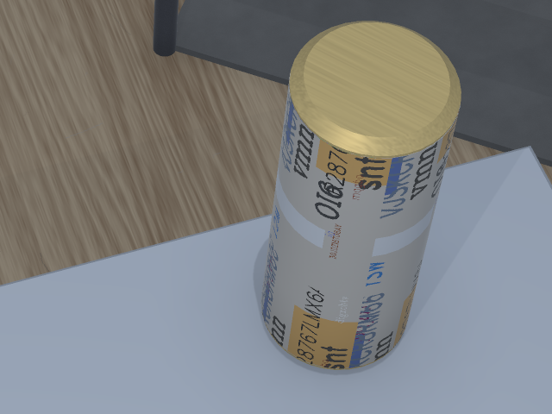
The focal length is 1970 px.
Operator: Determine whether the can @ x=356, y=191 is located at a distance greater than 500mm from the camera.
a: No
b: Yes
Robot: b
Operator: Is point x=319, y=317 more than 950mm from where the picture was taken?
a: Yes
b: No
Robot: b
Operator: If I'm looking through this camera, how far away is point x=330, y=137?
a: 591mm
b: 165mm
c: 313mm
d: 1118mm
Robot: a
